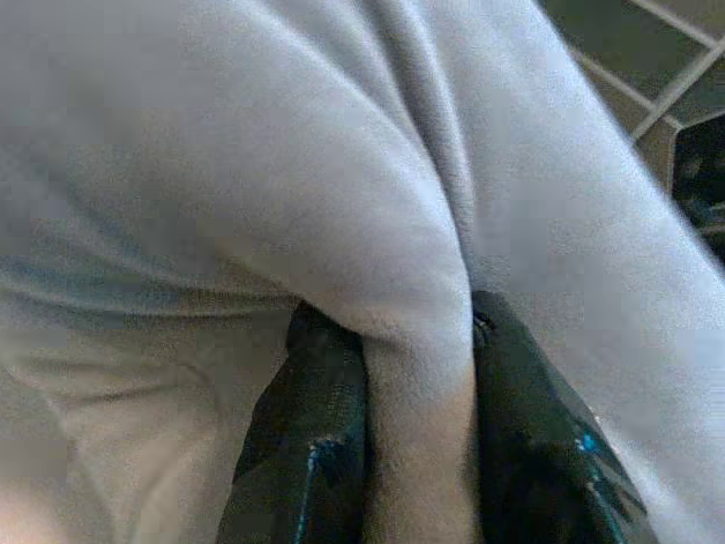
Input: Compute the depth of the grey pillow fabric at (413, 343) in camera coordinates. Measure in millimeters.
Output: 65 mm
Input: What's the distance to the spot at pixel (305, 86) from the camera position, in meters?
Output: 0.065 m
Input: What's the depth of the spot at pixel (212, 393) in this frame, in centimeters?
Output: 9.9 cm
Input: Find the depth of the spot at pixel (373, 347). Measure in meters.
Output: 0.066 m
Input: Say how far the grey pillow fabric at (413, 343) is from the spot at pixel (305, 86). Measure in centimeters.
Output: 3.8 cm
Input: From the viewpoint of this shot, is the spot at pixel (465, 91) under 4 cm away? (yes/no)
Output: No
